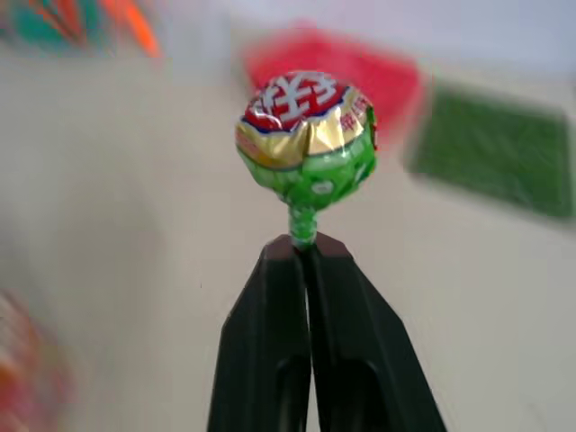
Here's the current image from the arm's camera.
Looking at this photo, what's the depth of the green lollipop at pixel (306, 135)? Answer in millimeters.
76 millimetres
From the camera, how far is the point at (266, 129)? Answer in millimeters.
79 millimetres
Please verify whether the lens is less than 30 millimetres from the point at (306, 224). Answer yes or no.
no
